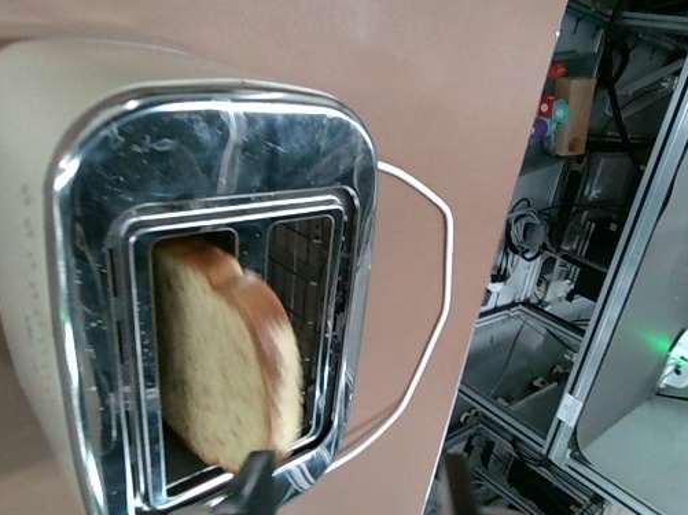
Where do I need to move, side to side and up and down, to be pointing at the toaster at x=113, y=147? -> Translate 8.8 centimeters left and 10.6 centimeters up.
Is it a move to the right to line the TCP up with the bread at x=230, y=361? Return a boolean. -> false
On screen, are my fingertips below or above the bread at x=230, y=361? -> The fingertips appear below the bread at x=230, y=361 in the picture.
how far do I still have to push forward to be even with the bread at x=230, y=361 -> Approx. 4.8 centimeters.
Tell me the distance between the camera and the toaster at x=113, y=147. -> Somewhere near 18.5 centimeters.
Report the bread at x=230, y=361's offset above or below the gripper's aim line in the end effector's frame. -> I'd say 2.5 centimeters up.
